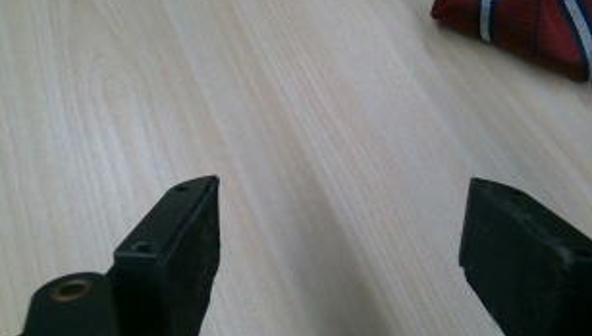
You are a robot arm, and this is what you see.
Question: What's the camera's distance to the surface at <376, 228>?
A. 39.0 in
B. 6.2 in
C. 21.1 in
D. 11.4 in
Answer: B.

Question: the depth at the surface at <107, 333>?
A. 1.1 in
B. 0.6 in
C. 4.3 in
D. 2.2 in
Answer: D.

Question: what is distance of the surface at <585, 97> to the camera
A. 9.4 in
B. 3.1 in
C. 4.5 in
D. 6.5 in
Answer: D.

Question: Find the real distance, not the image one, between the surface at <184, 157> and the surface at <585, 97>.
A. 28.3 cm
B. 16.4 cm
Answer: B.

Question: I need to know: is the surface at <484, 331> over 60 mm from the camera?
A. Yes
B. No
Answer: A.

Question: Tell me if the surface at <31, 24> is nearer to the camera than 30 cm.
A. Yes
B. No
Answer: A.

